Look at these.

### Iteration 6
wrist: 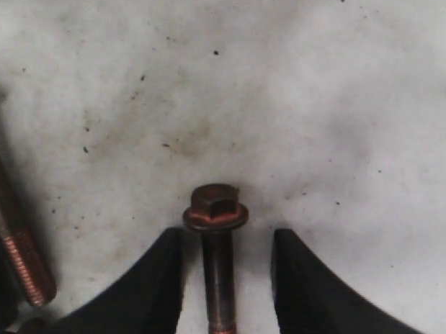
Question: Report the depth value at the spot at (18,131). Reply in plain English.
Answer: The depth is 11.4 cm.

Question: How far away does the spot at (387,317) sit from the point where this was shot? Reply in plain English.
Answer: 6.9 cm, roughly.


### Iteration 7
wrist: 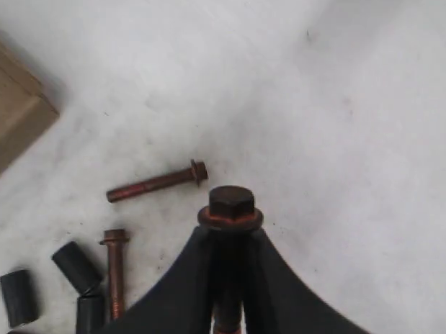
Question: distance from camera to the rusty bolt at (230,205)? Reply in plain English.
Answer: That's 10.1 cm.


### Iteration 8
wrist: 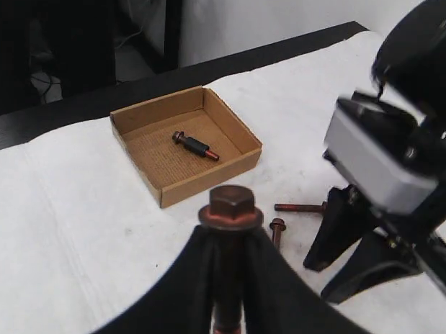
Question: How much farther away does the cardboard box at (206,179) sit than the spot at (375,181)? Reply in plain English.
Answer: I'd say 23.6 cm.

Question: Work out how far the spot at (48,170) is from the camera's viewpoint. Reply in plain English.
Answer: Its depth is about 46.1 cm.

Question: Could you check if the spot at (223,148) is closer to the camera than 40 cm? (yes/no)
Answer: no

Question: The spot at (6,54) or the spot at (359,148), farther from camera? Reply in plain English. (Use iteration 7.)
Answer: That would be the spot at (359,148).

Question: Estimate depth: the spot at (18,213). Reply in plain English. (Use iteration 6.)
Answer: 11.3 cm from the camera.


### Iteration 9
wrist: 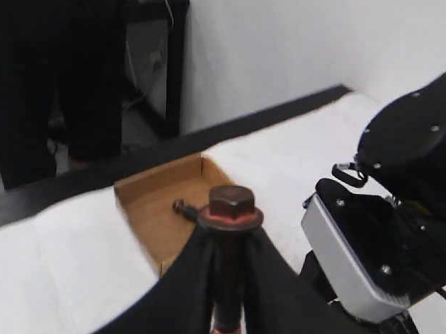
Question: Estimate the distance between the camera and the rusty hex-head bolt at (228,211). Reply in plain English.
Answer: Depth: 10.2 cm.

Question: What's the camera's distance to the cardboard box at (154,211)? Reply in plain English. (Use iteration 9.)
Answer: I'd estimate 54.3 cm.

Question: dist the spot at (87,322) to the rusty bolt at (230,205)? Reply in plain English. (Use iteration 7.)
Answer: I'd say 18.3 cm.


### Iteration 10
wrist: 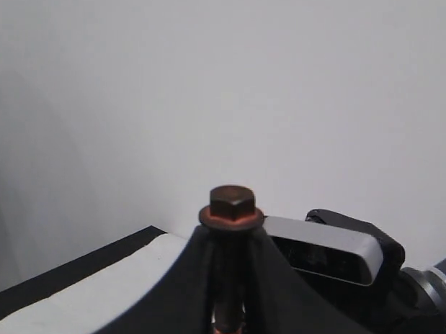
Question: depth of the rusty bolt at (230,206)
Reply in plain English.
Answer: 10.1 cm.

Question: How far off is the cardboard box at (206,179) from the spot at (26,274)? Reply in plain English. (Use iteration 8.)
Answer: I get 21.9 cm.

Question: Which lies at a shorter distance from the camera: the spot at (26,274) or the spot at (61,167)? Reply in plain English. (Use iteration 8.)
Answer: The nearer one is the spot at (26,274).

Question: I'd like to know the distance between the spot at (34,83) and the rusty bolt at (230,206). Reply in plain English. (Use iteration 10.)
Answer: 115.4 cm or so.

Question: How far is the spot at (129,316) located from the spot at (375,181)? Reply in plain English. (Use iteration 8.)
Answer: It's about 18.6 cm.

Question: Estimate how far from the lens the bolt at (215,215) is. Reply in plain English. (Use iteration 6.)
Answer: About 10.6 cm from the camera.

